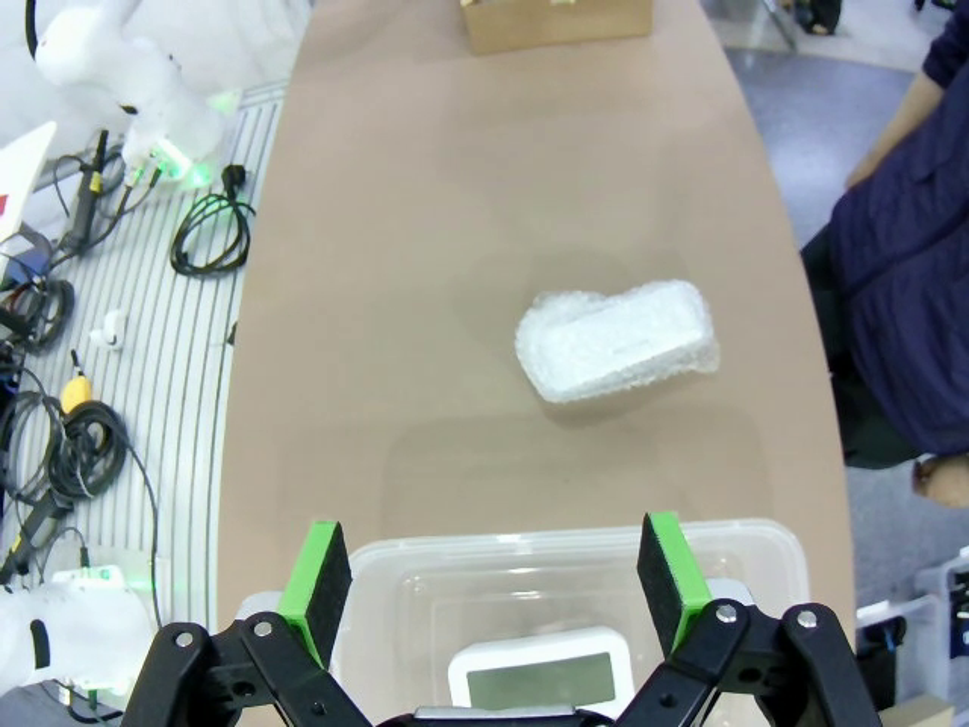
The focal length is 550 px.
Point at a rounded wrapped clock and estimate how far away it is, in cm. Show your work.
Location: (620, 341)
Edge pixels: (516, 356), (710, 319)
Span in pixels = √((710 − 516)² + (356 − 319)²) = 197 px
Real span ≈ 15.7 cm
Depth = focal length × real span / span in pixels = 550 × 15.7 / 197 = 43.8 cm
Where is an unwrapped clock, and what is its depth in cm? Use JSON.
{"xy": [541, 673], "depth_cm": 36.9}
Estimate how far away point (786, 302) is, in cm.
48.3
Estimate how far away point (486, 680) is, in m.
0.372
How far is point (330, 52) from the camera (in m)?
0.686
